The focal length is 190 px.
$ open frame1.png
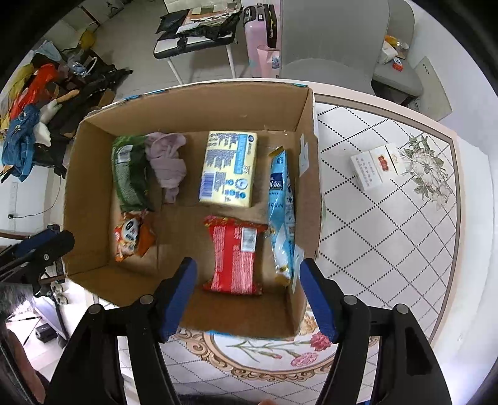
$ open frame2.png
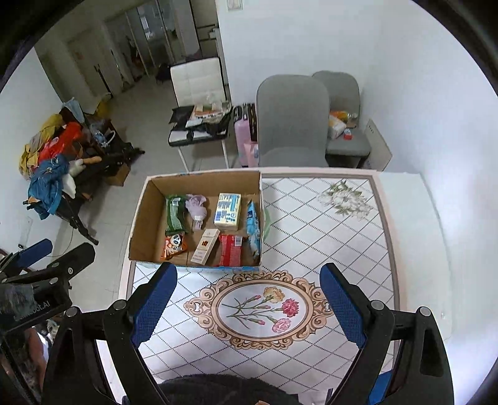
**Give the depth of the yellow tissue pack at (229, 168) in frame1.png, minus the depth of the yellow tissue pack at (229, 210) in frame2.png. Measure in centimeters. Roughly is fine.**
-29cm

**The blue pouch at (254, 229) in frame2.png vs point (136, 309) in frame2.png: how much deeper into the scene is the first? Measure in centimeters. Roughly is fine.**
~43cm

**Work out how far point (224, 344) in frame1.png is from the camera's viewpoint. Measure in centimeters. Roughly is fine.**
~27cm

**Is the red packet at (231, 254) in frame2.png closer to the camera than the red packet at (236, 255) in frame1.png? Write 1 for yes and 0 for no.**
0

